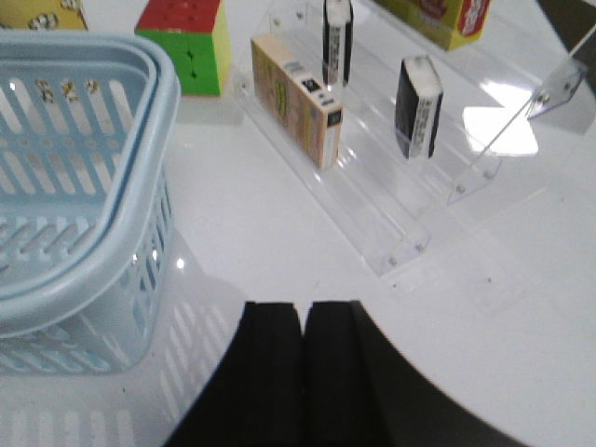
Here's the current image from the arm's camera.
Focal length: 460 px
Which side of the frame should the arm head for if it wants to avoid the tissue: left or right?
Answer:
left
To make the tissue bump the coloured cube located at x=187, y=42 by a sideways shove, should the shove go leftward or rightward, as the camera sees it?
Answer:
leftward
